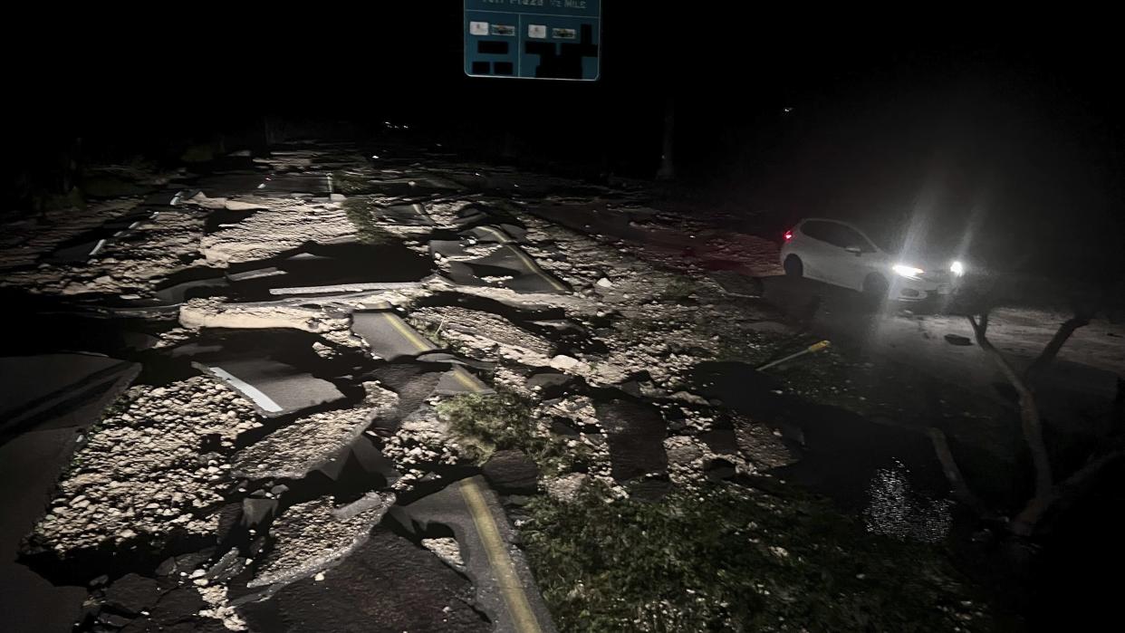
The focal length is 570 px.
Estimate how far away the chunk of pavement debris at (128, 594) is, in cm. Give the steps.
Edges: (104, 595), (160, 594)
Real size ≈ 36.9 cm
Apparent size = √((160 − 104)² + (595 − 594)²) = 56 px
Depth = focal length × real size / apparent size = 570 × 36.9 / 56 = 375.6 cm
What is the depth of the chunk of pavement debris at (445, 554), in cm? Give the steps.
Edges: (422, 539), (464, 569)
Real size ≈ 40.1 cm
Apparent size = √((464 − 422)² + (569 − 539)²) = 52 px
Depth = focal length × real size / apparent size = 570 × 40.1 / 52 = 439.6 cm
